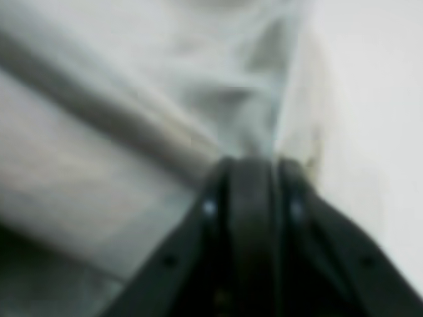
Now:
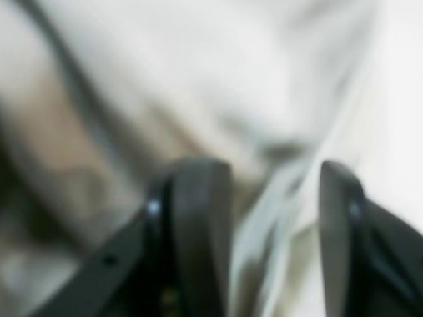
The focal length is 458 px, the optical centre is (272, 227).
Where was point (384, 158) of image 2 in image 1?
[341, 132]
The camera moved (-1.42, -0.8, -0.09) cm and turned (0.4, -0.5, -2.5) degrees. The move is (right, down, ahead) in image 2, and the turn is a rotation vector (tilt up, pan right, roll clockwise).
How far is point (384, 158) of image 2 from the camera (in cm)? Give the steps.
In image 1: (341, 132)
Lens distortion: small
Corrected for the turn = (341, 132) rotated by (-0.4, 0.5, 2.5) degrees = (349, 138)
Parallax in x = 349 - 384 = -35 px
Pixels from centre = 349 - 272 = 77 px
Depth = (focal length * move right - pixels from centre * move ahead) / parallax = (458 * (-1.42) - 77 * (-0.09)) / (-35) = (-650.36 - (-6.93)) / (-35) = -643.43 / (-35) = 18.4 cm
